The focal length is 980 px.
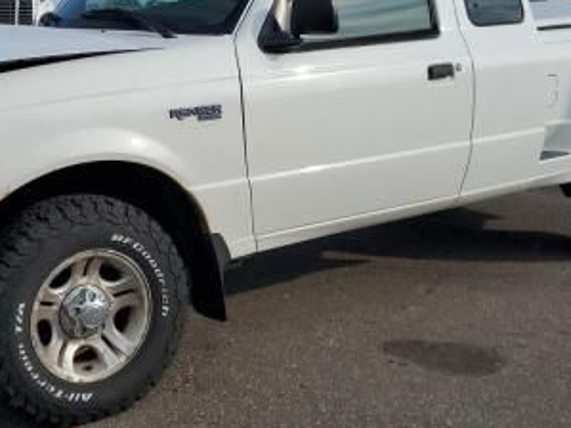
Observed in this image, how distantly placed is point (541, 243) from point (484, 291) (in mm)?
1073

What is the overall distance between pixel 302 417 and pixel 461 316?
1383mm

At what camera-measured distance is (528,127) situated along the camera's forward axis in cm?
493

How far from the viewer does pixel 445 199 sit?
470cm

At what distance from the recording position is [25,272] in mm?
3297

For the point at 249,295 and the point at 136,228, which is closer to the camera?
the point at 136,228

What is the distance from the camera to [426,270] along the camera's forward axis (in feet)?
18.1

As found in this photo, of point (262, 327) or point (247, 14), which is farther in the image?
point (262, 327)

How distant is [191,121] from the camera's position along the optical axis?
3.65m

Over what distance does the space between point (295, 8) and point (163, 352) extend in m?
1.44

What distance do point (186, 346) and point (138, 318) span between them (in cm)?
75

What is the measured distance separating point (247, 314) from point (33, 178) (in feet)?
5.63

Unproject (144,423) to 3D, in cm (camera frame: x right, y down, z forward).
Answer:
(-52, 77, 361)

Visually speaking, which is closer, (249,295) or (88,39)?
(88,39)

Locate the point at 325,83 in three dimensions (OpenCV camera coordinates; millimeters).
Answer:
(165, -544, 4047)

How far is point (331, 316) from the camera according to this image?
15.6ft

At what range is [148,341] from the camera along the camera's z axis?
3.63 meters

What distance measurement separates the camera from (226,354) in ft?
14.0

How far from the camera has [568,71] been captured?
5.11 metres

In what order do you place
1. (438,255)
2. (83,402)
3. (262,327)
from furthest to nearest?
(438,255) > (262,327) > (83,402)

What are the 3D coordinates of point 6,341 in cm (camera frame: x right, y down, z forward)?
(-95, 43, 329)

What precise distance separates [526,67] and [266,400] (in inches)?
85.8

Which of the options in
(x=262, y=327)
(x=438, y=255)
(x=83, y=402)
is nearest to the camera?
(x=83, y=402)
